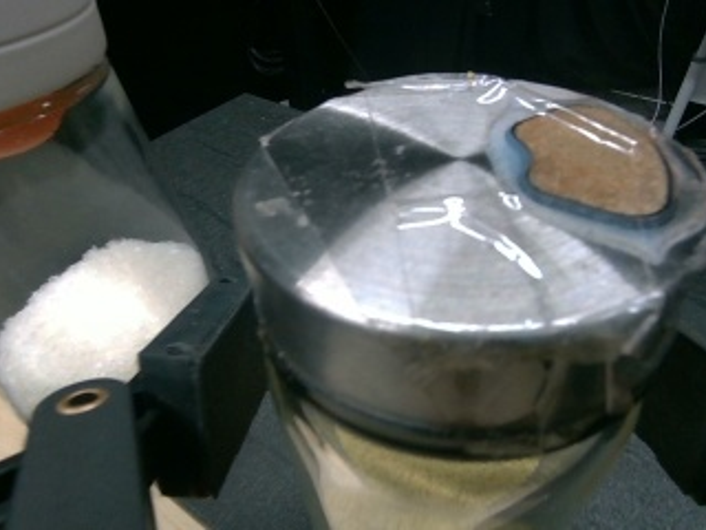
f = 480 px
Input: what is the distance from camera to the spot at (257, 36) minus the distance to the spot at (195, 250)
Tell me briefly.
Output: By about 142.4 centimeters.
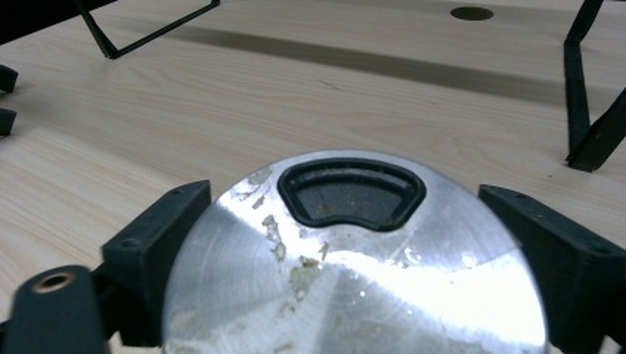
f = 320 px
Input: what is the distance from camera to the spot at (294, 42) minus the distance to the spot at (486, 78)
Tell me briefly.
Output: By about 8.4 centimeters.
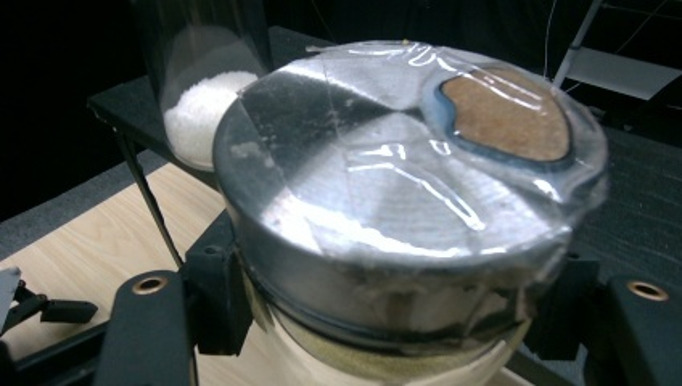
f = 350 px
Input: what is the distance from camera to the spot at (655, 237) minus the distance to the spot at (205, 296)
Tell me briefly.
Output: By about 9.9 centimeters.
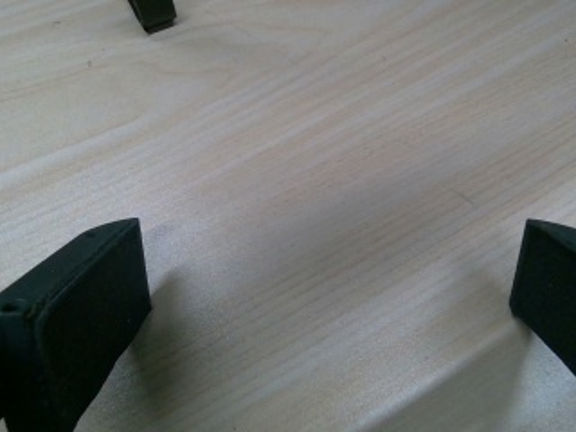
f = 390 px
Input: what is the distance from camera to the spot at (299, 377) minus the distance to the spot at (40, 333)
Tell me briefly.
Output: By about 3.6 centimeters.
